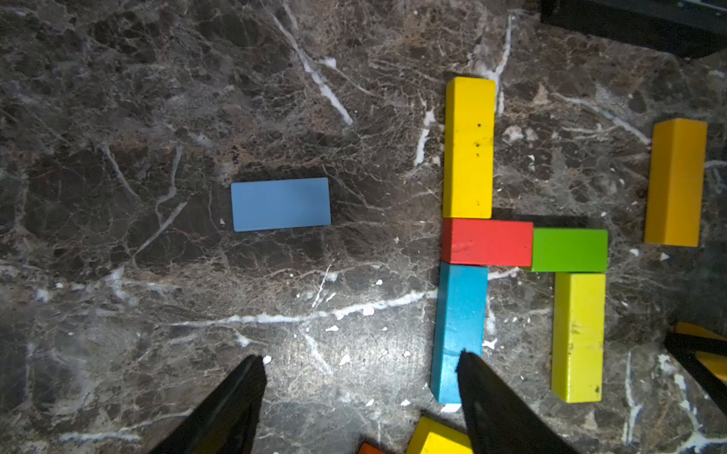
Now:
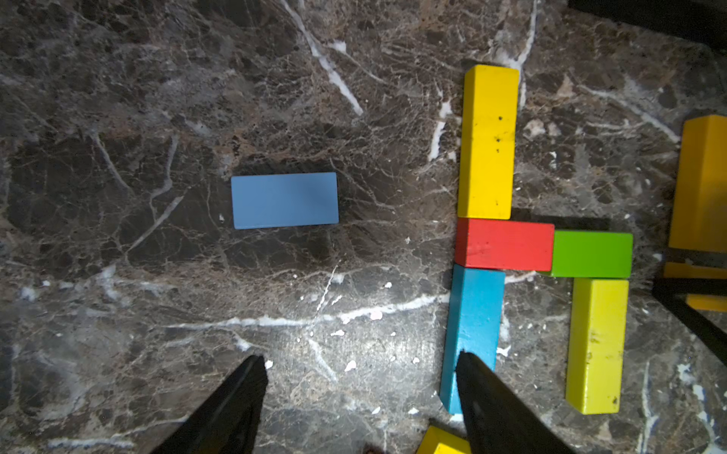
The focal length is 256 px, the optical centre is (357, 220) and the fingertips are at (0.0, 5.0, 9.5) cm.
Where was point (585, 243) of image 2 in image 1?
[563, 240]
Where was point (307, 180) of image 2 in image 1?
[302, 185]
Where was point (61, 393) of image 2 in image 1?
[72, 389]
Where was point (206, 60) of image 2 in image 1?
[208, 77]
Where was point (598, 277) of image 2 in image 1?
[576, 271]
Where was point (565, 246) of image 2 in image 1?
[544, 243]
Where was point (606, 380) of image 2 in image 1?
[587, 370]
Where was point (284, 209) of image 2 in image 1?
[280, 212]
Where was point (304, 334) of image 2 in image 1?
[300, 330]
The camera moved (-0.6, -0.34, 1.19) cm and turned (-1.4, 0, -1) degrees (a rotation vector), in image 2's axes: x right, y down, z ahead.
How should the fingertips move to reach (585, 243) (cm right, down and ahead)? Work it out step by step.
Match in image 1: (563, 240)
Lens distortion: small
Corrected for the turn = (563, 240) rotated by (1.4, 0, 1) degrees = (562, 237)
Shift in x = 562 − 585 = -23 px
Pixels from centre = 562 − 357 = 205 px
Depth = (focal length × move right − pixels from centre × move ahead) / shift = (256 × (-0.6) − 205 × 1.19) / (-23) = (-153.6 − 243.95) / (-23) = -397.55 / (-23) = 17.3 cm
Right of the camera = (x − centre x) × depth / focal length = (585 − 357) × 17.3 / 256 = 15.4 cm
Down from the camera = (y − centre y) × depth / focal length = (243 − 220) × 17.3 / 256 = 1.6 cm
Offset = (right, down, depth) − fingertips = (15.4, 1.6, 17.3) − (0.0, 5.0, 9.5) = (15.4, -3.4, 7.8) cm
Would closing now pinch that exact spot? no
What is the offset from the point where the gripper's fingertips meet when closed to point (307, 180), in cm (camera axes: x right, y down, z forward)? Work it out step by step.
Match in image 1: (302, 185)
Lens distortion: small
Corrected for the turn = (302, 185) rotated by (1.4, 0, 1) degrees = (302, 178)
Shift in x = 302 − 307 = -5 px, too small to triangulate
Estimated depth ≈ 15.0 cm
Right of the camera = (x − centre x) × depth / focal length = (307 − 357) × 15.0 / 256 = -2.9 cm
Down from the camera = (y − centre y) × depth / focal length = (180 − 220) × 15.0 / 256 = -2.3 cm
Offset = (right, down, depth) − fingertips = (-2.9, -2.3, 15.0) − (0.0, 5.0, 9.5) = (-2.9, -7.3, 5.5) cm
Would closing now pinch that exact spot? no
